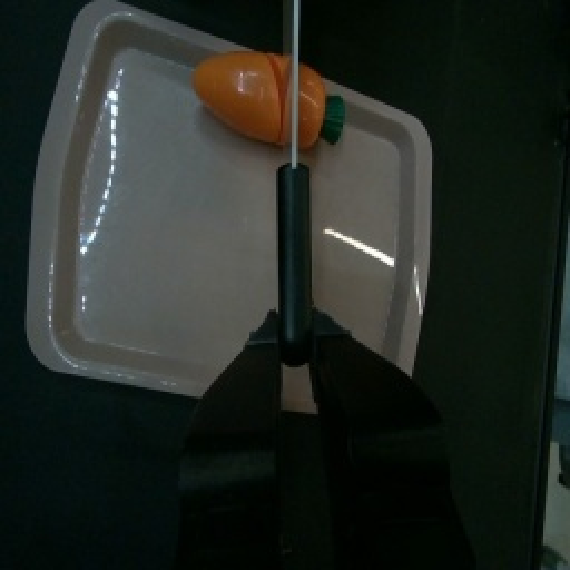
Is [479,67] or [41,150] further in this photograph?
[479,67]

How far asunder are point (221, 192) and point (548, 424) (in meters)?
0.261

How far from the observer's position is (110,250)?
18.5 centimetres

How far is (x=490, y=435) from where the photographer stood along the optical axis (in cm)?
24.0

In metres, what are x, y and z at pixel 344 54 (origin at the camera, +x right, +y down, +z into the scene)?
(0.035, -0.107, 0.213)

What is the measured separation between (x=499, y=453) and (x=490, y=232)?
11.6cm

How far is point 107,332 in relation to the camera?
0.185 meters

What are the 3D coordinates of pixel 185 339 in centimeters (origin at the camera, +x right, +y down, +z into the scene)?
(-5.6, 2.2, 19.4)

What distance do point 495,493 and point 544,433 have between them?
0.052 meters

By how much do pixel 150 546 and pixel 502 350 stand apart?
0.243 meters

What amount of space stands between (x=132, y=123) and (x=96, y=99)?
19 mm

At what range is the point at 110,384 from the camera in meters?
0.186

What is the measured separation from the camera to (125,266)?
186mm

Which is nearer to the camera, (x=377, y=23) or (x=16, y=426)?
(x=16, y=426)

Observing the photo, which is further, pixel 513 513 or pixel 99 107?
pixel 513 513

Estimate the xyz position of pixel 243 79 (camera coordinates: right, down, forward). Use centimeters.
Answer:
(-2.1, -7.8, 17.3)

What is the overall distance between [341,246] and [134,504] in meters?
0.161

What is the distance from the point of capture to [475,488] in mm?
238

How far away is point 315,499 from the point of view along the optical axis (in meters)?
0.214

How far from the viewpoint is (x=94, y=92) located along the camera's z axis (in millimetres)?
179

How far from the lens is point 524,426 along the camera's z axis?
0.809 ft
